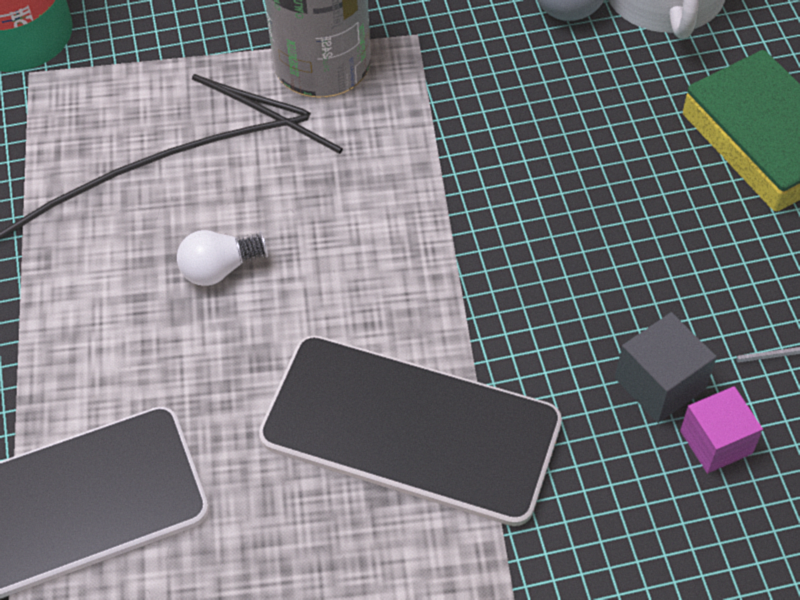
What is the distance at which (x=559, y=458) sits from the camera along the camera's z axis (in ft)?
2.593

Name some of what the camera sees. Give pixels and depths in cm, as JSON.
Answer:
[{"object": "phone", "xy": [412, 429], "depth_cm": 79.1}]

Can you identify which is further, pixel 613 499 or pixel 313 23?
pixel 313 23

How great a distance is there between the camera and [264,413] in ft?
2.649

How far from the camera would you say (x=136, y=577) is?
754 millimetres

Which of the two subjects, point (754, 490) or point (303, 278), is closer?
point (754, 490)

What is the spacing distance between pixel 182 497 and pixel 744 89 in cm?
44.0

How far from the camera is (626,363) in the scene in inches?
31.28

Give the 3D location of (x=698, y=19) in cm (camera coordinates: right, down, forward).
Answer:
(20.5, -19.3, 96.3)

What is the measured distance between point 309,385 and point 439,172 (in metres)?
0.179

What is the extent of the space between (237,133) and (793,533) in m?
0.427

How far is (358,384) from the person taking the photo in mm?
807

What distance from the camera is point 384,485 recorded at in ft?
2.551

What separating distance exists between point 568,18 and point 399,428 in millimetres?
333

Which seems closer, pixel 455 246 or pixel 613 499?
pixel 613 499

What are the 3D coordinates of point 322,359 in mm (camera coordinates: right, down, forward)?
(-45, 35, 817)

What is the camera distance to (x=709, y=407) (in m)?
0.773

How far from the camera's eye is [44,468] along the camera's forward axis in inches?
30.75
